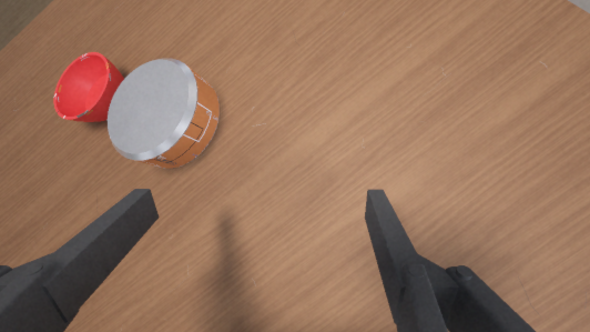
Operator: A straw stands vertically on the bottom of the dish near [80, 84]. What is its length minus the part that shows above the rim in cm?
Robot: 2.1
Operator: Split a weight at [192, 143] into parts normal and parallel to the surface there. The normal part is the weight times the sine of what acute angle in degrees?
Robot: 0
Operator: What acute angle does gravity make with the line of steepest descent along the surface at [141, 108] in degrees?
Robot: 90
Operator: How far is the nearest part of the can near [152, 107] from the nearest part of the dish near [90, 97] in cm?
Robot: 2.8
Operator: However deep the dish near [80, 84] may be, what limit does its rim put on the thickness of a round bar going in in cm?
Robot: 6.4
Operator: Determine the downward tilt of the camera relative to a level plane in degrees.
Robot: 65
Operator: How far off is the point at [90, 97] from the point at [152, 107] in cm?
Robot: 13.5
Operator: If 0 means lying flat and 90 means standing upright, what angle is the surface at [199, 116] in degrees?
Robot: 89
